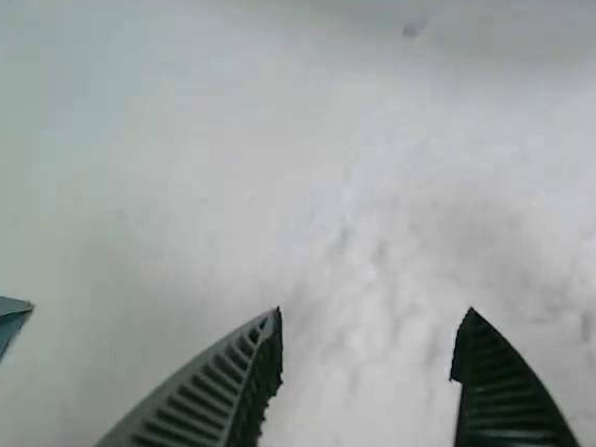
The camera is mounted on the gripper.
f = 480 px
Depth of pixel (443, 325) from the viewer? 19.5 cm
What is the true 3D distance from pixel (293, 115) to pixel (573, 247)? 14.7 cm
camera to pixel (365, 70) longer than camera to pixel (573, 247)? (Y/N) Y
farther from camera: pixel (293, 115) or pixel (126, 11)? pixel (126, 11)
Distance from camera: which is greater, pixel (581, 69) or pixel (423, 309)? pixel (581, 69)
how far pixel (443, 325) from pixel (581, 69) 17.3 cm
